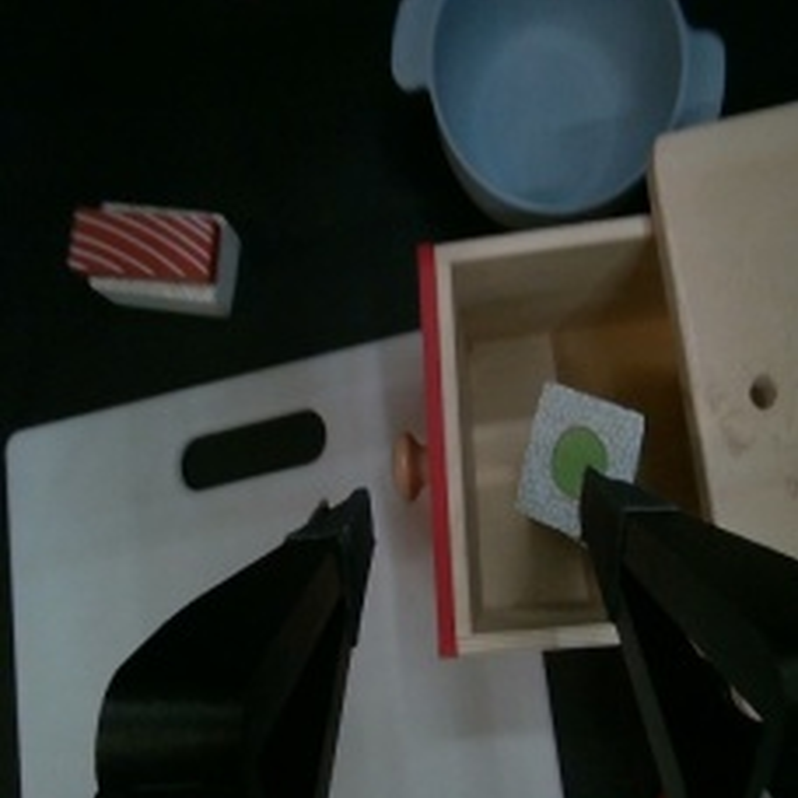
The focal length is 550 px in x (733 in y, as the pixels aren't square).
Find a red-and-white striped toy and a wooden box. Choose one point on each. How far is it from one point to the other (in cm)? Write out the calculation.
Red-and-white striped toy: pixel (155, 250), depth ≈ 30.8 cm
Wooden box: pixel (789, 278), depth ≈ 19.1 cm
Offset across the image ≈ 29.0 cm
Depth offset = 30.8 - 19.1 = 11.7 cm
Total distance = sqrt(offset across the image^2 + depth offset^2) = sqrt(29.0^2 + 11.7^2) = 31.3 cm
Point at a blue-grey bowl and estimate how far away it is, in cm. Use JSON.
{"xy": [561, 85], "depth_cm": 32.9}
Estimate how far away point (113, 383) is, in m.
0.324
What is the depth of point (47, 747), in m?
0.296
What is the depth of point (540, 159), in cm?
32.3
